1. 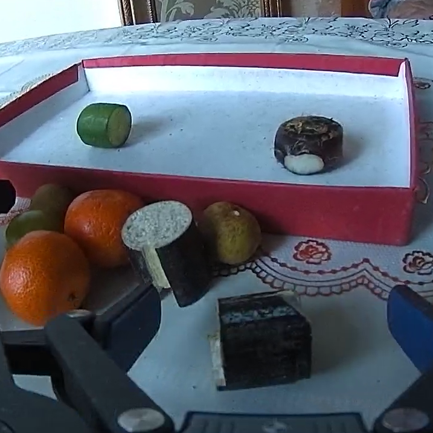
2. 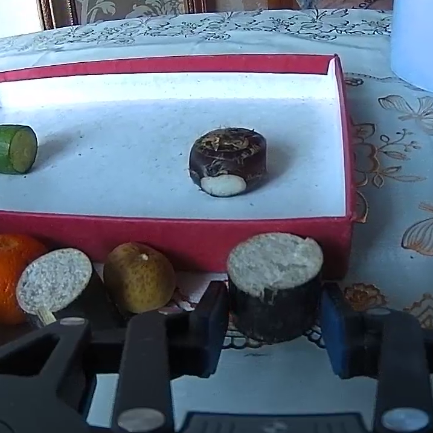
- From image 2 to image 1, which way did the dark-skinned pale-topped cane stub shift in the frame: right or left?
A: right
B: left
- A: right
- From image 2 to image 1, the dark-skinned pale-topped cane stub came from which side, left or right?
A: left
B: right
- A: left
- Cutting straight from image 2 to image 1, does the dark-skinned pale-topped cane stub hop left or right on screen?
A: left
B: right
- B: right
